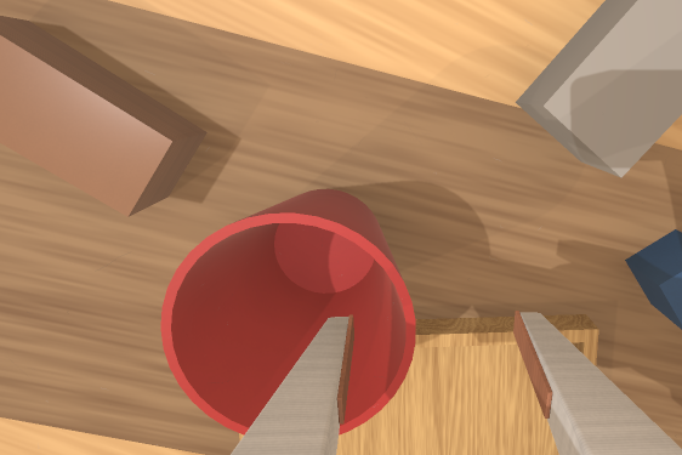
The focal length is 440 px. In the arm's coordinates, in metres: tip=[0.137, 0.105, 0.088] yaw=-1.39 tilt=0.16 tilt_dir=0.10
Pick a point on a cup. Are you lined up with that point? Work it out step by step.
Cup: pixel (282, 303)
Where the gripper would land: (416, 230)
Gap right in the picture ≈ -0.059 m
Gap up in the picture ≈ -0.025 m
Picture right, in the arm's axes = (cos(yaw), sin(yaw)) = (cos(-1.39), sin(-1.39)) = (0.180, -0.984)
Picture up, in the arm's axes = (-sin(yaw), cos(yaw)) = (0.984, 0.180)
Move = gap right × picture right + gap up × picture up = -0.059 × (0.180, -0.984) + (-0.025) × (0.984, 0.180) = (-0.035, 0.054) m
Goal = tip + move = (0.137, 0.105) + (-0.035, 0.054) = (0.102, 0.159) m
Distance to move = √((-0.035)² + 0.054²) = 0.064 m
Lined up (within 0.02 m)? 0.064 ≥ 0.02, so no
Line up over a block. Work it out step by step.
Block: pixel (635, 67)
Where the gripper would land: (416, 230)
Gap right in the picture ≈ 0.078 m
Gap up in the picture ≈ 0.073 m
Picture right, in the arm's axes = (cos(yaw), sin(yaw)) = (cos(-1.39), sin(-1.39)) = (0.180, -0.984)
Picture up, in the arm's axes = (-sin(yaw), cos(yaw)) = (0.984, 0.180)
Move = gap right × picture right + gap up × picture up = 0.078 × (0.180, -0.984) + 0.073 × (0.984, 0.180) = (0.086, -0.064) m
Goal = tip + move = (0.137, 0.105) + (0.086, -0.064) = (0.223, 0.041) m
Distance to move = √(0.086² + (-0.064)²) = 0.107 m
Lined up already (within 0.02 m)? 0.107 ≥ 0.02, so no
